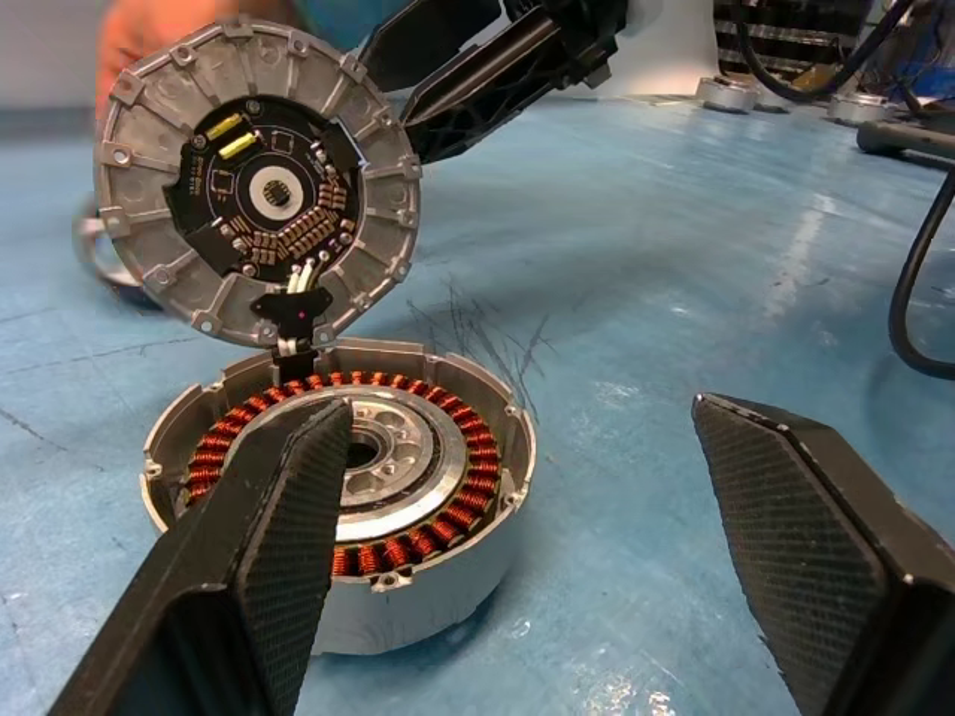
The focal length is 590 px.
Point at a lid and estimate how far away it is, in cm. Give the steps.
Position in the image: (254, 157)
Edge pixels: (181, 42), (336, 334)
Apparent size = √((336 - 181)² + (334 - 42)²) = 331 px
True size ≈ 8.9 cm
Distance = focal length · true size / apparent size = 590 · 8.9 / 331 = 15.9 cm
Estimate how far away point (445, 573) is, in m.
0.123
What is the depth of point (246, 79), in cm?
16.1
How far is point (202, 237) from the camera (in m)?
0.166
